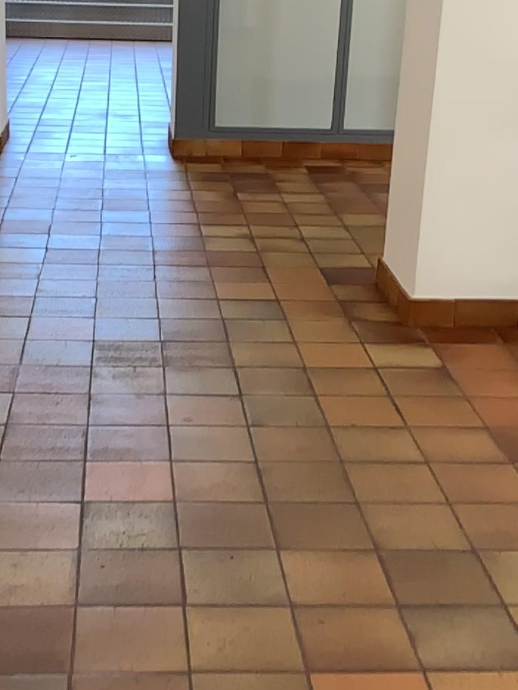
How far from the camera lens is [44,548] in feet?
10.1

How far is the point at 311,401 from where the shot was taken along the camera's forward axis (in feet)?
13.3

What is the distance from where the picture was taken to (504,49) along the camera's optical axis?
4447mm

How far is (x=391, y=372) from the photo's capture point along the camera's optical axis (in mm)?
4318

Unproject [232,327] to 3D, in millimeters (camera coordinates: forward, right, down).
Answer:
(4668, -102, -68)

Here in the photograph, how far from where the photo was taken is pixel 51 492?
3.35 meters

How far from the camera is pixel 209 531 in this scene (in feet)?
10.5

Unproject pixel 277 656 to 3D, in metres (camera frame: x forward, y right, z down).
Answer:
(2.70, 0.04, 0.68)

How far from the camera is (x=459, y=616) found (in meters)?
2.89

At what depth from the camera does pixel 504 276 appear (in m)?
4.79

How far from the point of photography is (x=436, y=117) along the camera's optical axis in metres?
4.51
